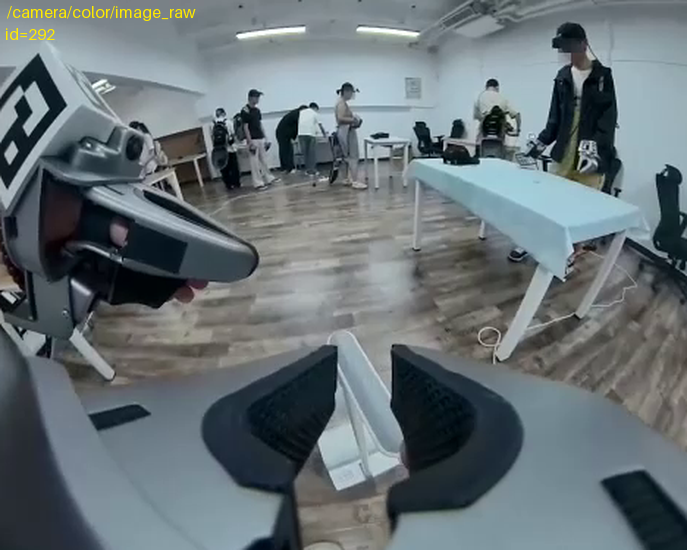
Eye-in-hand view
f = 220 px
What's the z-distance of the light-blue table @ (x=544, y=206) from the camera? 0.60 metres
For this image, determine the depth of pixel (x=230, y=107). 3.92 metres
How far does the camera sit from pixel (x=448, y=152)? 1.18 metres
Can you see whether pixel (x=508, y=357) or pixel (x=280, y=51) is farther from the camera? pixel (x=280, y=51)
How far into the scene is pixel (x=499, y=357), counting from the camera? 0.94 metres
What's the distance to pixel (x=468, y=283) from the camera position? 1.40 metres
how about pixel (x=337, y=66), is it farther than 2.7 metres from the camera yep
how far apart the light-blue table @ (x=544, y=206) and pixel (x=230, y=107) 5.88 metres
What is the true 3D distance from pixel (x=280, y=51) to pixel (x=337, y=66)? 1.30 metres
